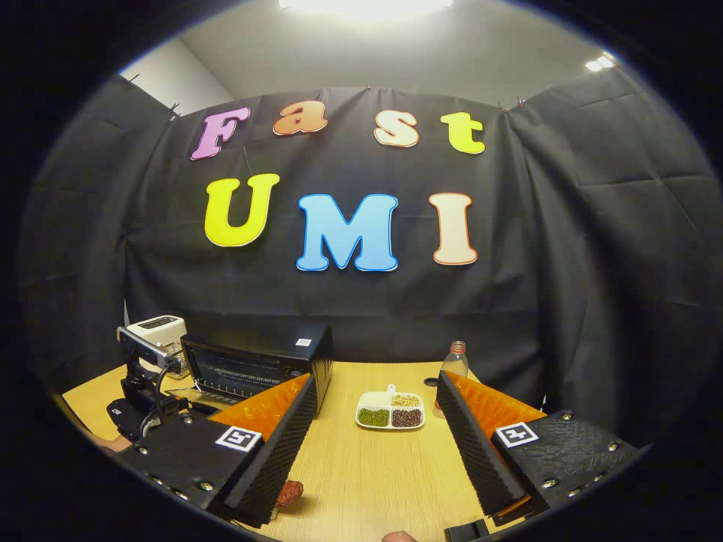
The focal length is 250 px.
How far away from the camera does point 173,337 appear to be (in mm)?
575

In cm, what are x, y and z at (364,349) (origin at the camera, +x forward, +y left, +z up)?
(74.1, -0.7, -28.8)

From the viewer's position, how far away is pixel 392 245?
0.77 m

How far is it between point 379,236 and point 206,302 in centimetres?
69.7

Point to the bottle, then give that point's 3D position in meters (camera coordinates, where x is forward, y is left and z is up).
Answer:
[454, 365], at (0.415, -0.181, -0.211)

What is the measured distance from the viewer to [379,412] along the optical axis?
434 mm

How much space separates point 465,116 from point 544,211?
2.016 feet

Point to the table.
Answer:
[379, 475]

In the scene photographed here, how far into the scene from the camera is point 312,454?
302 mm

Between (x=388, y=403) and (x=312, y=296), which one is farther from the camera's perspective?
(x=312, y=296)

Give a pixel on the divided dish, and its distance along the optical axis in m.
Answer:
[390, 410], 0.441 m

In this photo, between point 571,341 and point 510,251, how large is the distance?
1.413ft

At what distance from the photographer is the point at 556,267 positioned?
62.6cm

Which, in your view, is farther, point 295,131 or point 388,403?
point 295,131

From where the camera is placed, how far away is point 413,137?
806 millimetres

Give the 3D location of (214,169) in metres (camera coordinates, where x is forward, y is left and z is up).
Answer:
(0.791, 0.622, 0.482)

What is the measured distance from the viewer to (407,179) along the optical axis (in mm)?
786

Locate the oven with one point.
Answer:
[257, 369]

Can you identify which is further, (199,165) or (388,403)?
(199,165)

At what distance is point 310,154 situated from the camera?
0.80 meters

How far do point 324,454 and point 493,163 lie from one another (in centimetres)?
116.8
